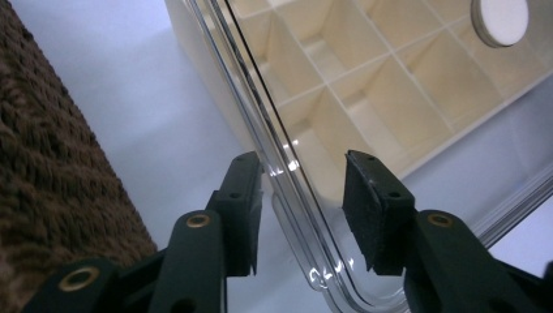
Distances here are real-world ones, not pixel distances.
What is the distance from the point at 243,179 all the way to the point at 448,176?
0.206 meters

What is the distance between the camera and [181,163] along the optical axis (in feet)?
0.623

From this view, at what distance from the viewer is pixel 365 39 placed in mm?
206

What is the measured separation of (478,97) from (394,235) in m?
0.195

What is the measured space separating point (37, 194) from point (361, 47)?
0.689 feet

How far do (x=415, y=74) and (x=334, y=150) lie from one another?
4.43 inches

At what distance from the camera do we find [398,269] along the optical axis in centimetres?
7.7

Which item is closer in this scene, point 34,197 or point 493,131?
point 34,197

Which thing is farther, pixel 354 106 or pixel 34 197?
pixel 354 106

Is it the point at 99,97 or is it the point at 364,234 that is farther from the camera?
the point at 99,97

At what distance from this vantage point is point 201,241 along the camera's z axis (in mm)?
62

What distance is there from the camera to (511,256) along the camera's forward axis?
21.3cm

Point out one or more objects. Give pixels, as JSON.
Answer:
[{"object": "white round disc", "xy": [502, 17]}]

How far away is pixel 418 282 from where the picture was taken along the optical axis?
6.6 centimetres

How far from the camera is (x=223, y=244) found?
0.212 ft

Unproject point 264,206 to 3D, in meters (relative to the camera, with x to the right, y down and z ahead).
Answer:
(-0.008, 0.034, 0.191)

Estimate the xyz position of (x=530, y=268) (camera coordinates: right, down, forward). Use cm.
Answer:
(19.4, 8.6, 21.4)

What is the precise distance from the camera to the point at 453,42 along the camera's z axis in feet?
0.682
